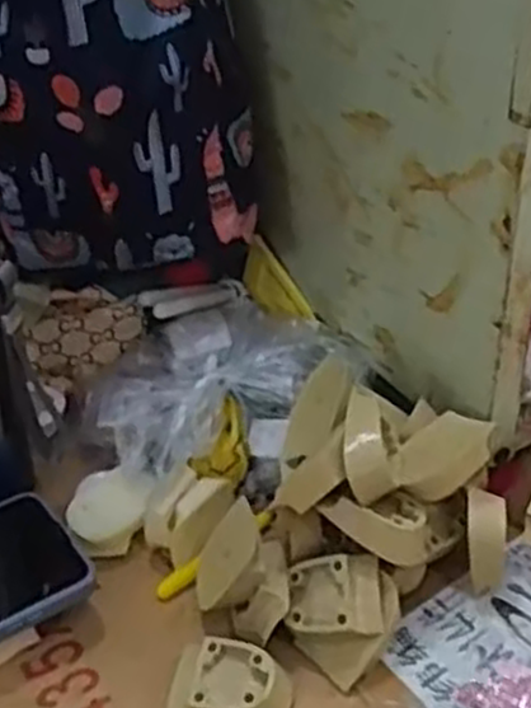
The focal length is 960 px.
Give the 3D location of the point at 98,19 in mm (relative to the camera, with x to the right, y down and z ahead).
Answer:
(-89, -178, 497)

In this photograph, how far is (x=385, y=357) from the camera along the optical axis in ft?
1.959

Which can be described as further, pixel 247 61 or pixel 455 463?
pixel 247 61

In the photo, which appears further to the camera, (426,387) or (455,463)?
(426,387)

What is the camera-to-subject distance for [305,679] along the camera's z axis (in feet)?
1.590

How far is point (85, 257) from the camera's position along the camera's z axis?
0.586 metres

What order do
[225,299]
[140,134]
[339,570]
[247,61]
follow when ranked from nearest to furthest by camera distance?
[339,570] → [140,134] → [247,61] → [225,299]

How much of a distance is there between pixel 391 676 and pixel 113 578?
16.1cm

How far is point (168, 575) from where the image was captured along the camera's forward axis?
529mm

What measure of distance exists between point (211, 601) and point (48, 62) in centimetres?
29.6

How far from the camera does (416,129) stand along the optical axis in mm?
487

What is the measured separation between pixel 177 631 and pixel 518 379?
22.4 cm

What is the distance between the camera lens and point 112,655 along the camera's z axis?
19.68 inches

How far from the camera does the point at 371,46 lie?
0.495 meters

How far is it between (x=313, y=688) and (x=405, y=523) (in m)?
0.093

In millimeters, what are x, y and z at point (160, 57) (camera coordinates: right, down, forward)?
(-59, -166, 526)

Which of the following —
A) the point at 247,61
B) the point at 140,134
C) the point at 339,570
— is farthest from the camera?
the point at 247,61

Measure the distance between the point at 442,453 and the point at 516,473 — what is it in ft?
0.262

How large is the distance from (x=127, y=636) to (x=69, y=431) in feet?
0.498

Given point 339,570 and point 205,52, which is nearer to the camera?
point 339,570

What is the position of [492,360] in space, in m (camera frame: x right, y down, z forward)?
(0.116, 0.003, 0.499)

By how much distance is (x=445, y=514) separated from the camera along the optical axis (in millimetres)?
513

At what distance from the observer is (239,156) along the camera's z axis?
1.929ft
